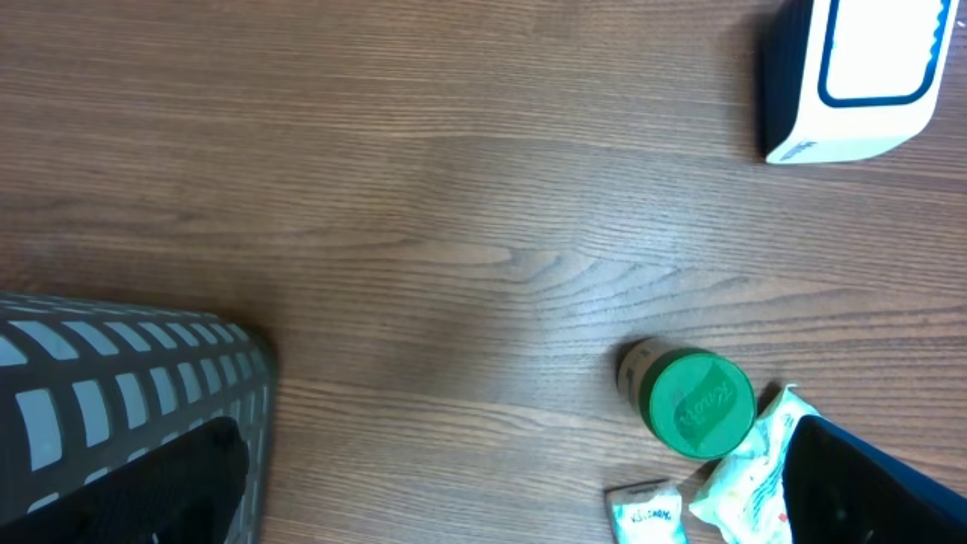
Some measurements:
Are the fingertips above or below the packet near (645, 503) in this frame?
Above
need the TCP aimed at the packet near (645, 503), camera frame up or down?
Down
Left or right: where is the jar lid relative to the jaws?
Right
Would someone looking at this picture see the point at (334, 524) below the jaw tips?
Yes
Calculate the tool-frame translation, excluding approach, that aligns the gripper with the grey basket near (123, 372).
Left: 0.149 m; down: 0.053 m
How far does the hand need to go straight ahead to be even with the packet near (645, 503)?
0.173 m
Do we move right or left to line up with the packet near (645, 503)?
Right
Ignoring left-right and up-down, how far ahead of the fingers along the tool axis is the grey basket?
0.091 m
